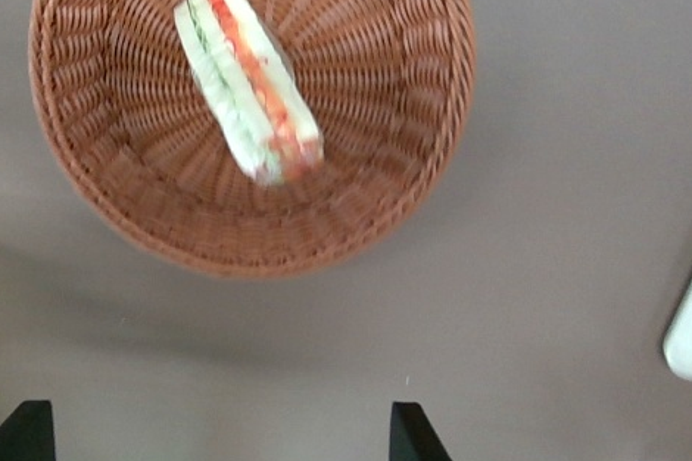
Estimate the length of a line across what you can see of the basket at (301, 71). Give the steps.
Actual span ≈ 29.0 cm
Opposite edges: (31, 71), (473, 71)
Apparent span = 473 - 31 = 442 px
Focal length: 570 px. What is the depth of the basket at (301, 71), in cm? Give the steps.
Distance from the camera = focal length · actual span / apparent span = 570 · 29.0 / 442 = 37.4 cm
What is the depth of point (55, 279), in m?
0.516
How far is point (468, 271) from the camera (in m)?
0.491
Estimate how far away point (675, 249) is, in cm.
47.2
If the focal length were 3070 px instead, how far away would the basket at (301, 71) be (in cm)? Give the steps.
Distance from the camera = focal length · actual span / apparent span = 3070 · 29.0 / 442 = 201.4 cm
